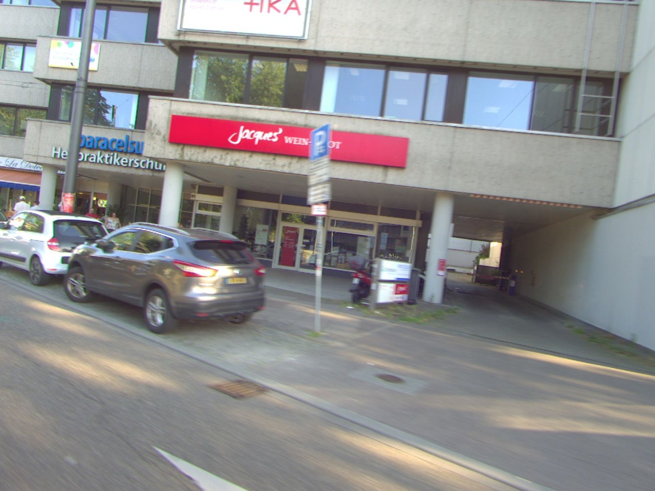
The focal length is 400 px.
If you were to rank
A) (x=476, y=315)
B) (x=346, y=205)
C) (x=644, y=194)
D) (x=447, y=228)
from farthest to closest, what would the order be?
(x=346, y=205), (x=447, y=228), (x=476, y=315), (x=644, y=194)

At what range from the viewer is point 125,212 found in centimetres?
2659

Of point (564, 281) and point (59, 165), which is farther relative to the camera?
point (59, 165)

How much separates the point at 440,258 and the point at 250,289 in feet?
25.9

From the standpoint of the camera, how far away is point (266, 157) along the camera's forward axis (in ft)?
44.1

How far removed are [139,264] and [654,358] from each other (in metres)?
9.76

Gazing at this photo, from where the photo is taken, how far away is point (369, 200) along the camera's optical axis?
17.1 m

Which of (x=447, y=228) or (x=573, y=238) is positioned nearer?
(x=447, y=228)

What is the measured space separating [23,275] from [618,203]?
15.9 meters

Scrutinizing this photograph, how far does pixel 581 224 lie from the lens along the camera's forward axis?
1331cm

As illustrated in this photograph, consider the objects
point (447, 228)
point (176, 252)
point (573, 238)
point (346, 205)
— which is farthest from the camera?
point (346, 205)

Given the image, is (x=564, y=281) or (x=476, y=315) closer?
(x=476, y=315)

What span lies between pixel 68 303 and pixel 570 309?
1431cm

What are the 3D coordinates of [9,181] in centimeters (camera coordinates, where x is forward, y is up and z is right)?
(2506, 360, -1879)

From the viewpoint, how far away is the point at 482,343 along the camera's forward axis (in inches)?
310

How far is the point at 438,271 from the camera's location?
12896 mm

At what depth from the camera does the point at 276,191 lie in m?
18.3

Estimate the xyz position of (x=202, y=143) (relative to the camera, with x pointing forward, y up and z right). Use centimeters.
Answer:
(1366, 325, -408)

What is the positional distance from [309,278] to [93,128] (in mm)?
12580

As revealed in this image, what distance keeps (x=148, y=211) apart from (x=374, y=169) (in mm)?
18246

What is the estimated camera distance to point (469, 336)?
8.29 metres

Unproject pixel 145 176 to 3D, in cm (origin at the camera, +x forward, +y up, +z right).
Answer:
(1942, 311, -844)

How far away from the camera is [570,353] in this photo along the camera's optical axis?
7.75 m
